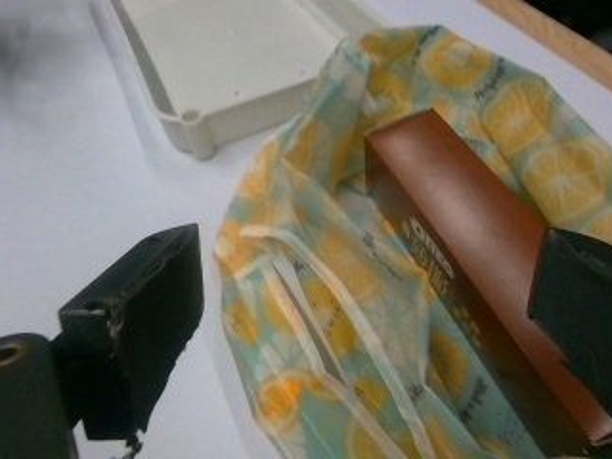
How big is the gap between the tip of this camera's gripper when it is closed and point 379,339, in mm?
107

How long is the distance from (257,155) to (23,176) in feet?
0.602

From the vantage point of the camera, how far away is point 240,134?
0.326 meters

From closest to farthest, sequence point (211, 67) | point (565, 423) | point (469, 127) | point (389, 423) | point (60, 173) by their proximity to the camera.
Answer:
point (565, 423)
point (389, 423)
point (469, 127)
point (60, 173)
point (211, 67)

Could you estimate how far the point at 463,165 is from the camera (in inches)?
8.97

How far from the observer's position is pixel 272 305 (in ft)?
0.767

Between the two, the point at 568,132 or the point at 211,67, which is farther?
the point at 211,67

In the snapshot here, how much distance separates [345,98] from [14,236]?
241mm

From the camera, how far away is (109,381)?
0.067 metres

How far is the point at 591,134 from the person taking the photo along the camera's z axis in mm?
210

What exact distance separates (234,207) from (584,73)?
1.107ft

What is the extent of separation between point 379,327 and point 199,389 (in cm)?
10.1

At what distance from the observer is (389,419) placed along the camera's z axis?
0.191 meters

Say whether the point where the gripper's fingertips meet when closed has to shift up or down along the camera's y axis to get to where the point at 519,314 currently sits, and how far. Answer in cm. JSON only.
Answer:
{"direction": "down", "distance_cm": 3.1}

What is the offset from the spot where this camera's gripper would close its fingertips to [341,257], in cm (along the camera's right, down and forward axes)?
(0.6, 0.9, 11.7)

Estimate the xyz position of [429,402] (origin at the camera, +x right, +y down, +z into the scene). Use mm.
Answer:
(57, 80, 189)

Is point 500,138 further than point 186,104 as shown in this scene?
No

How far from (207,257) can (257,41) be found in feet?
0.817

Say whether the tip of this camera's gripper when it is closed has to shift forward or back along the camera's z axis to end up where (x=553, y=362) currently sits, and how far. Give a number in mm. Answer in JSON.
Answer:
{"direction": "forward", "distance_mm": 53}

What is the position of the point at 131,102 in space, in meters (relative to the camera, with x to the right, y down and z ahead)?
(-0.152, -0.111, 0.369)

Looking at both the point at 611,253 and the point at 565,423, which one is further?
the point at 565,423

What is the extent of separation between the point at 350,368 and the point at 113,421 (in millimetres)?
150

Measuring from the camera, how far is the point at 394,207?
249 mm

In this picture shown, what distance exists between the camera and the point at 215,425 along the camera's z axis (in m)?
0.212

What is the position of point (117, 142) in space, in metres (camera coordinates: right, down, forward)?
(-0.151, -0.070, 0.339)

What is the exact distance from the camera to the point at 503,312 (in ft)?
0.592

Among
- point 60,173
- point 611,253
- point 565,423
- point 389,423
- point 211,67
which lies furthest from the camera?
point 211,67
